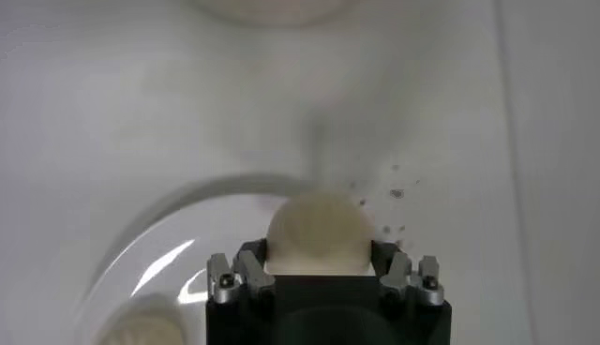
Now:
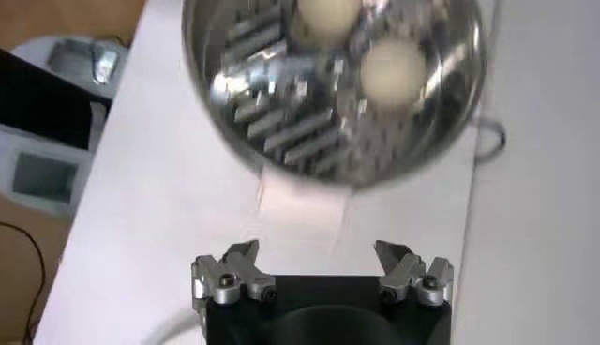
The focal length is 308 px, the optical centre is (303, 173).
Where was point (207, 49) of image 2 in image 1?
out of view
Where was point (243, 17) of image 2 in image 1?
out of view
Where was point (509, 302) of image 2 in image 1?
[552, 139]
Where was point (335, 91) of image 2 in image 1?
out of view
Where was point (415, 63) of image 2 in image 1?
out of view
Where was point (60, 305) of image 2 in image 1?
out of view
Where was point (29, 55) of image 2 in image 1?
out of view
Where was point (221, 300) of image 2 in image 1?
on the gripper
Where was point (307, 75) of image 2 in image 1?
out of view
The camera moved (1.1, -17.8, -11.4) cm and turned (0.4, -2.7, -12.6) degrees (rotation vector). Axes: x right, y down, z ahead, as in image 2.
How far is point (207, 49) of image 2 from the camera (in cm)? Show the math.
In image 1: out of view, so can't triangulate
Depth ≈ 34.3 cm
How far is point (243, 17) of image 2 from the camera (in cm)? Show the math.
In image 1: out of view, so can't triangulate
Depth ≈ 35.7 cm
